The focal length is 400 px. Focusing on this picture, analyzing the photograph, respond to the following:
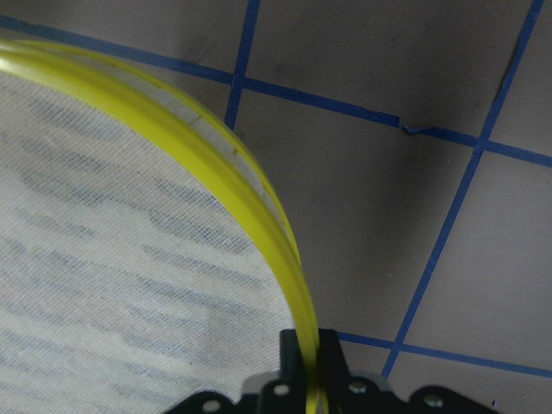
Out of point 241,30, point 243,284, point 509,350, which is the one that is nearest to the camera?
point 243,284

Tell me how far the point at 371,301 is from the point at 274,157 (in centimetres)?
19.0

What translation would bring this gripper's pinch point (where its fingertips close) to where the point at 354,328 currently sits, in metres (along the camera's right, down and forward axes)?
(0.071, 0.077, 0.282)

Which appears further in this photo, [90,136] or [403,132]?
[403,132]

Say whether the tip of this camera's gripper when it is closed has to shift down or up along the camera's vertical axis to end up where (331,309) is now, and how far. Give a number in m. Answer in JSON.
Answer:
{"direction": "down", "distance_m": 0.054}

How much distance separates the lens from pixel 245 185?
11.9 cm

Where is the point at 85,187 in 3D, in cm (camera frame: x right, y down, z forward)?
(-7.1, -0.6, 14.5)

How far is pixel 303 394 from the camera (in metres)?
0.111

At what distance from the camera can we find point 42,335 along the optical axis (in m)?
0.168

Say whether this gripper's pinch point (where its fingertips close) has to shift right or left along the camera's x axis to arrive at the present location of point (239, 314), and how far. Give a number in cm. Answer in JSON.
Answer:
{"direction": "left", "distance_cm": 2.8}

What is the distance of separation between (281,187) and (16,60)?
0.293 m

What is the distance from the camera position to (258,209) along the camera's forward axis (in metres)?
0.120

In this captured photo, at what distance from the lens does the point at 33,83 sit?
0.420 feet

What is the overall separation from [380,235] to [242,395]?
311 millimetres

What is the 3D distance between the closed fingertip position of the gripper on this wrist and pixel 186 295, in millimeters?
54

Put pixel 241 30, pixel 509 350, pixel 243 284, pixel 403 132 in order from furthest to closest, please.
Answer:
pixel 509 350 > pixel 403 132 > pixel 241 30 > pixel 243 284

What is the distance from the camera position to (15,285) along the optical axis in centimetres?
15.9

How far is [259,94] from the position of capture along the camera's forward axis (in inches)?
14.07

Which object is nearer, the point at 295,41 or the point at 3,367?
the point at 3,367

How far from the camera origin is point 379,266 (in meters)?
0.418

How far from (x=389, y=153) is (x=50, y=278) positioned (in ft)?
0.999

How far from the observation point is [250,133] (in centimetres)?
36.8

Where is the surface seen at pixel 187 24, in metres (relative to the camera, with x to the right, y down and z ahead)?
(-0.079, -0.152, 0.337)

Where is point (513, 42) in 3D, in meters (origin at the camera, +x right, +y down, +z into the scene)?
(0.206, -0.143, 0.351)

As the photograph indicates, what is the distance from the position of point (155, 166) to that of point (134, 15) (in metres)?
0.254

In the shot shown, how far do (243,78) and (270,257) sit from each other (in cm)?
26.4

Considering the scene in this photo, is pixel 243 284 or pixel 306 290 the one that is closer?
pixel 306 290
